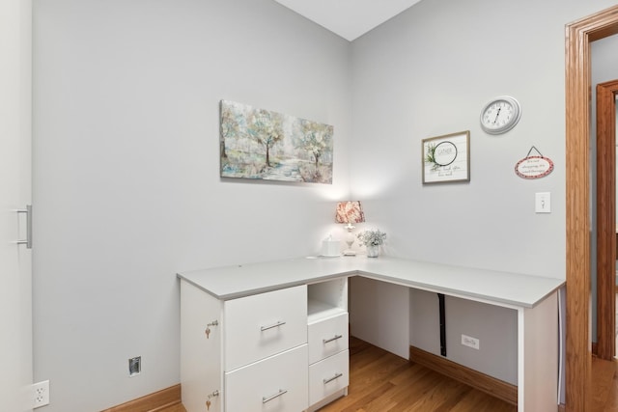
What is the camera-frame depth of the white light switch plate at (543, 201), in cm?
162.4
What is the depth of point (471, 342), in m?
1.938
